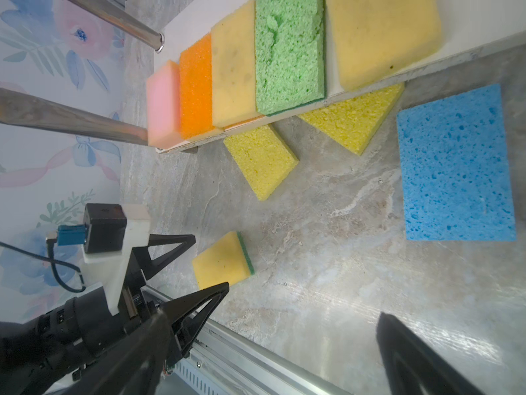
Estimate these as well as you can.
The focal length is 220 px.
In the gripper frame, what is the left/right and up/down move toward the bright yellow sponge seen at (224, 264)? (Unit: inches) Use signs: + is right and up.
[-3.3, -6.1]
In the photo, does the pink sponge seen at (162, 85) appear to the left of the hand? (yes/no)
yes
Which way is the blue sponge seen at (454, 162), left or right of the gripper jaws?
right
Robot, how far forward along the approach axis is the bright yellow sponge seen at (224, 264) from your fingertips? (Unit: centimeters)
20.9
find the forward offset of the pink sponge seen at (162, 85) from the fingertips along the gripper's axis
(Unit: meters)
0.299
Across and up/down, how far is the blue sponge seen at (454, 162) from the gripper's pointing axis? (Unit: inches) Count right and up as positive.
[6.2, 1.0]
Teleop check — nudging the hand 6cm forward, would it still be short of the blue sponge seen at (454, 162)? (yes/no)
yes
